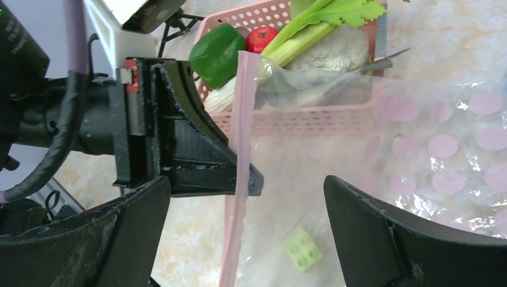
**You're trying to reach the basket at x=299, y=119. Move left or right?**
right

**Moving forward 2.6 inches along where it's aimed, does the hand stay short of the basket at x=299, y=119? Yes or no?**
Yes.

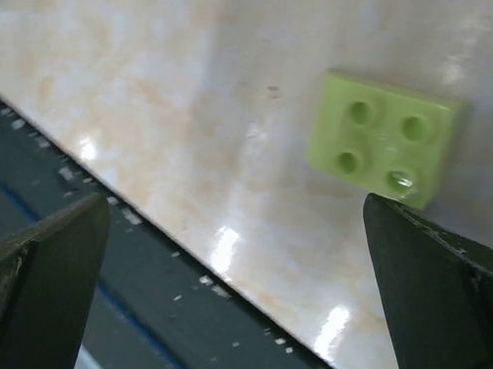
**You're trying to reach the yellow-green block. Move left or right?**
right

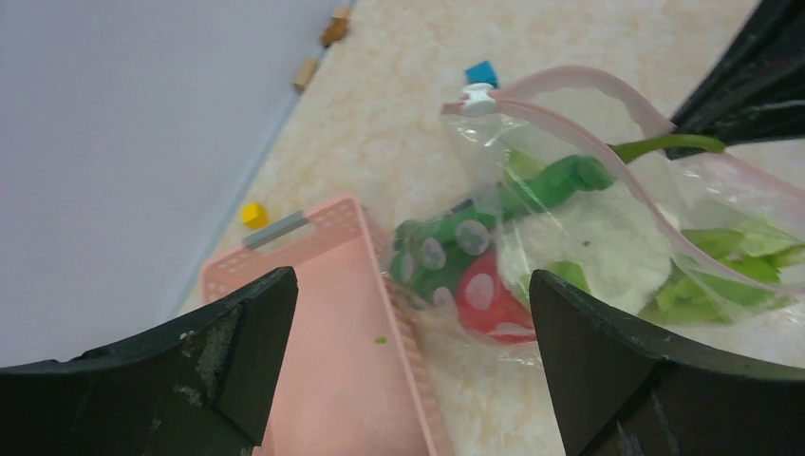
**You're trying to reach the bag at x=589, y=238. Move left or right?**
right

